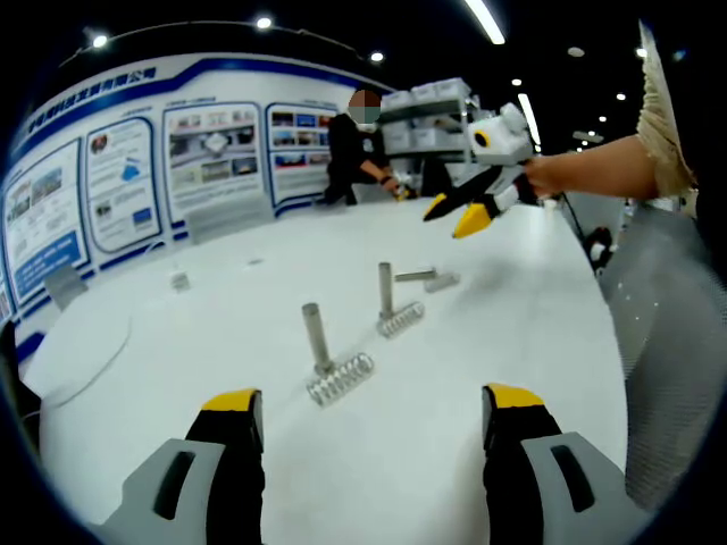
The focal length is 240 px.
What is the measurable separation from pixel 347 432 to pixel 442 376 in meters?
0.081

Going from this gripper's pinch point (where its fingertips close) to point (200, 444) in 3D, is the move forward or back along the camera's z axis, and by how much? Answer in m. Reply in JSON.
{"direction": "back", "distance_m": 0.063}

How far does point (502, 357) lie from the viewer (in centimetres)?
17.2

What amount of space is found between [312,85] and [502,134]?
2818mm

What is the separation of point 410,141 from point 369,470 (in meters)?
3.085

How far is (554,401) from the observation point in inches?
4.58

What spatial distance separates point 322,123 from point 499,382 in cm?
288.4

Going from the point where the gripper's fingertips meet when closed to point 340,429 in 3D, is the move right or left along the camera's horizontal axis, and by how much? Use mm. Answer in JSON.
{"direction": "left", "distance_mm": 21}

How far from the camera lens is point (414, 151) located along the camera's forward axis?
8.195ft

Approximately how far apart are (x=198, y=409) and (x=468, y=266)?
1.288ft

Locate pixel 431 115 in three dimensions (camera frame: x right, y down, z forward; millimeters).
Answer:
(736, -1901, 2272)

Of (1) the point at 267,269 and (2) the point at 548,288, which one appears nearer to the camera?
(2) the point at 548,288

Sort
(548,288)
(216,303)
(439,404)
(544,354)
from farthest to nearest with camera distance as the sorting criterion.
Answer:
1. (216,303)
2. (548,288)
3. (544,354)
4. (439,404)

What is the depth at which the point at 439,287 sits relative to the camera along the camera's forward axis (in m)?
0.299

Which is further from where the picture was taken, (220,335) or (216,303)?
(216,303)

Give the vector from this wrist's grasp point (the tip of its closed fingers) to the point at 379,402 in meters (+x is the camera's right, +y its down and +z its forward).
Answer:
(0.005, 0.025, 0.032)

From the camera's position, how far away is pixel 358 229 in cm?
67.3

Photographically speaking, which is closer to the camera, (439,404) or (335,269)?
(439,404)

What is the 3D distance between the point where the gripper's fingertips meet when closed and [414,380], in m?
0.059

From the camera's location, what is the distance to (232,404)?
8.1 centimetres

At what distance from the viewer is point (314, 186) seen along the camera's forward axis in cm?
243.7

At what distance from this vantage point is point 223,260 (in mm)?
517

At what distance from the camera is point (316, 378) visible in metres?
0.172

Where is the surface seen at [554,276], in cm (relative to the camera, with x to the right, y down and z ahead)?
(29.9, -0.3, 30.1)

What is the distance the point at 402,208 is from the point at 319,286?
837 millimetres

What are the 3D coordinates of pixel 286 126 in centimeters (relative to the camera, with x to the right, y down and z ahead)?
(-82.6, -155.0, 200.8)

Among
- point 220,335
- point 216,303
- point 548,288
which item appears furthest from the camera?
point 216,303
